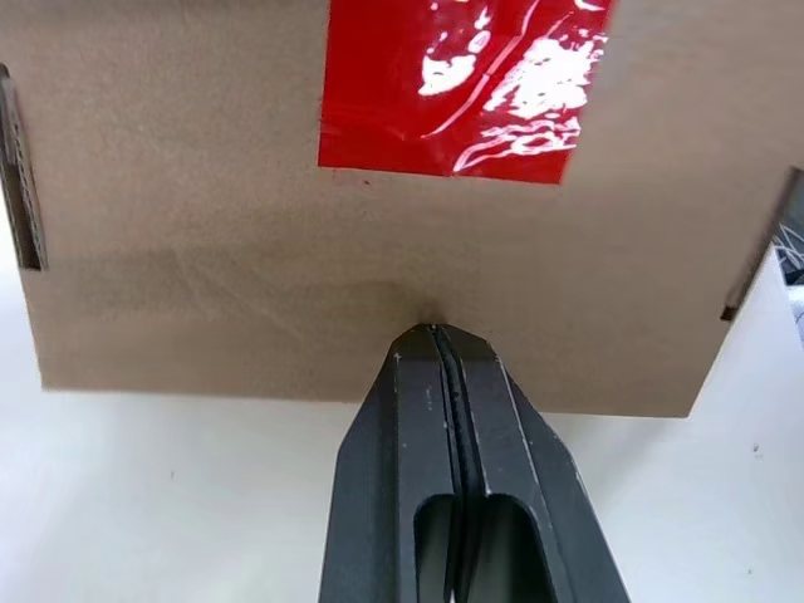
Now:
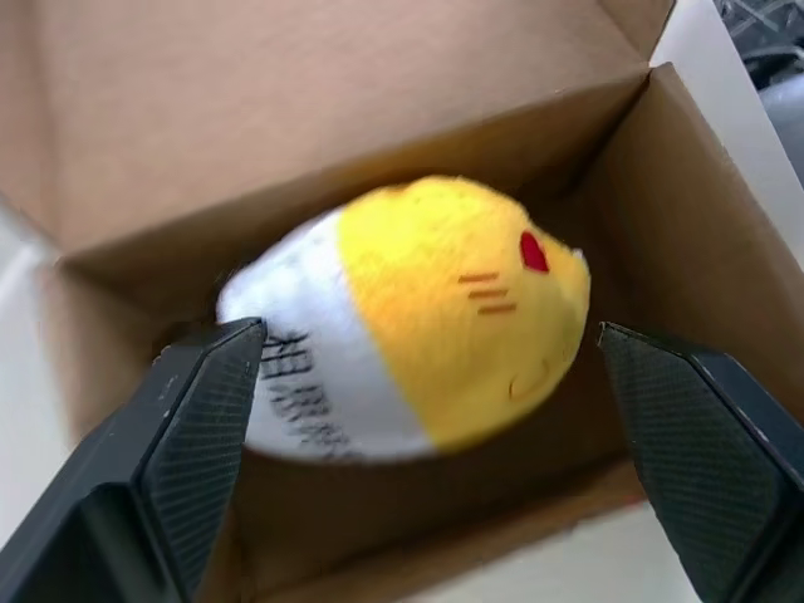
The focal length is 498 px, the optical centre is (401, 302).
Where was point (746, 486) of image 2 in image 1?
on the gripper
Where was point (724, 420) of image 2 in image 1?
on the gripper
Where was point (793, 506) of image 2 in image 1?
on the gripper
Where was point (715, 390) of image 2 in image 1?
on the gripper
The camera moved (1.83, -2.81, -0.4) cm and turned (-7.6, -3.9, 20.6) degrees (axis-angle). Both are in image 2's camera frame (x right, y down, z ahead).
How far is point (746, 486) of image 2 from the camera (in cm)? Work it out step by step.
Same point in image 1: it moves with the camera, so can't triangulate
Depth: about 6.4 cm
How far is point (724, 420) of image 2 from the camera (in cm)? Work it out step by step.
Same point in image 1: it moves with the camera, so can't triangulate
Depth: about 6.5 cm
